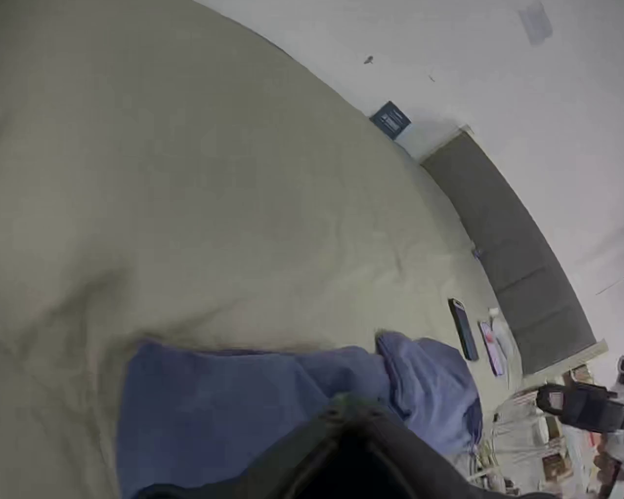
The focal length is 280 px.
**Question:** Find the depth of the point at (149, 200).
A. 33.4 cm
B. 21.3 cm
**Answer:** B

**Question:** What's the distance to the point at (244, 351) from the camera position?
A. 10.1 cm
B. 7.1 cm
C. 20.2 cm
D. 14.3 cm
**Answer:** C

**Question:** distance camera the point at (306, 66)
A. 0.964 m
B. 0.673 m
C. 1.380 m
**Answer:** A

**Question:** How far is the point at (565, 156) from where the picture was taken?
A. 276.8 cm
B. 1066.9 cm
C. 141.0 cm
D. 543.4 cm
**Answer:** C

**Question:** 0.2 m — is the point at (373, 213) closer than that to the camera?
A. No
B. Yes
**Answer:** A

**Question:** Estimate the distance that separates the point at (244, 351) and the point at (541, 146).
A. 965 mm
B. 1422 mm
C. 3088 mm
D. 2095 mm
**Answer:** D

